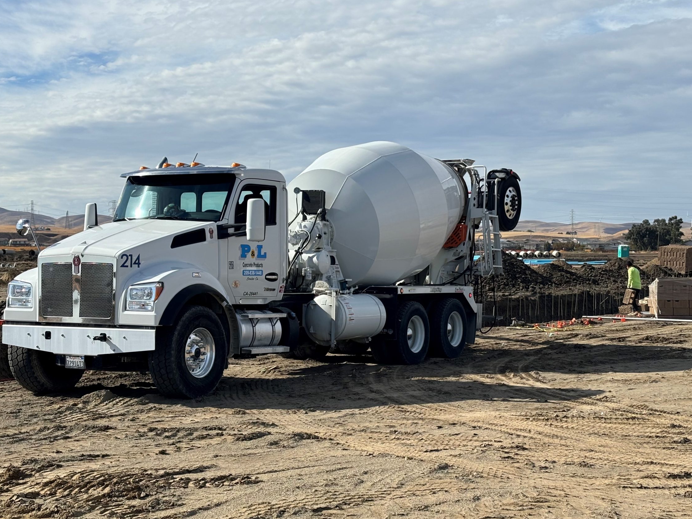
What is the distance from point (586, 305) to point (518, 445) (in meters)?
24.4

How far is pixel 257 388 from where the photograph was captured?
41.1 feet

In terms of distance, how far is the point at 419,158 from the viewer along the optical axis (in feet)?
53.6

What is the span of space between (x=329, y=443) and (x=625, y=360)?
9515mm

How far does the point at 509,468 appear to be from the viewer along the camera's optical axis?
7.70m

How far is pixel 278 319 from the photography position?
1313 centimetres

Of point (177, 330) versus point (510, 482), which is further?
point (177, 330)

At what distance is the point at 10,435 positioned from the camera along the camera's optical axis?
8.84 metres

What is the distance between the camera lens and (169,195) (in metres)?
12.4

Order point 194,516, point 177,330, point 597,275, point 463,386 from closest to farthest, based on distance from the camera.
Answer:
1. point 194,516
2. point 177,330
3. point 463,386
4. point 597,275

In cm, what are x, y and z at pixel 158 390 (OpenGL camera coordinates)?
(-249, -174, -1110)

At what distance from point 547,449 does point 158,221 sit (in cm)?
638

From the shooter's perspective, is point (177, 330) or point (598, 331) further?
point (598, 331)

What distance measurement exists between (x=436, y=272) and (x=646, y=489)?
10.9 m

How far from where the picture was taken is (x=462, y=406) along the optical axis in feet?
36.8

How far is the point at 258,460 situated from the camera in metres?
7.93

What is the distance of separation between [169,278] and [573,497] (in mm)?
6012

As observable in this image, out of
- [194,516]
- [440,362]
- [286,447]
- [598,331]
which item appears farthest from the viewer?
[598,331]

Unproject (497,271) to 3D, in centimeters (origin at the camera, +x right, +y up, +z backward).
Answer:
(340, -26, -1882)

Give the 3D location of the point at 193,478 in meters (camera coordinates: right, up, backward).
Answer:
(-1.30, -1.88, -7.15)

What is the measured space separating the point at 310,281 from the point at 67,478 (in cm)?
798

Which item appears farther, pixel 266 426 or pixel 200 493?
pixel 266 426

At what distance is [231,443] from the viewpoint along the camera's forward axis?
8657 mm
